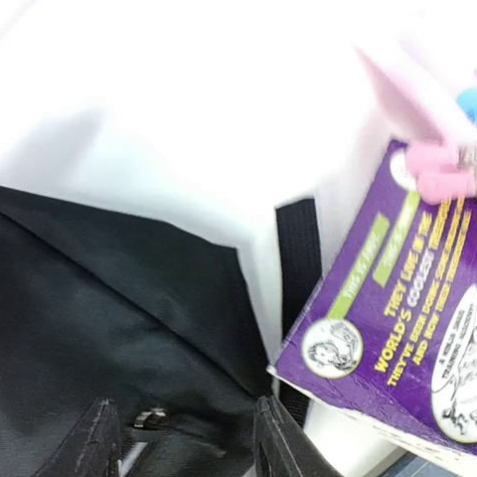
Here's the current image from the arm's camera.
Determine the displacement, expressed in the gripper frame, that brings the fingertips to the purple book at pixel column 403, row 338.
Right: 0.076 m, then up: 0.006 m, then forward: 0.019 m
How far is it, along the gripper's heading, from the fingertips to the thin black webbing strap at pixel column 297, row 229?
0.105 m
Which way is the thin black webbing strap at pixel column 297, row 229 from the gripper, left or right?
Right
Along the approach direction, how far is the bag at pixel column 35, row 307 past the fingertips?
0.077 m
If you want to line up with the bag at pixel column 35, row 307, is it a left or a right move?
Left
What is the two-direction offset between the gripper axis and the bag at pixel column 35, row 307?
Left: 0.090 m, then down: 0.023 m
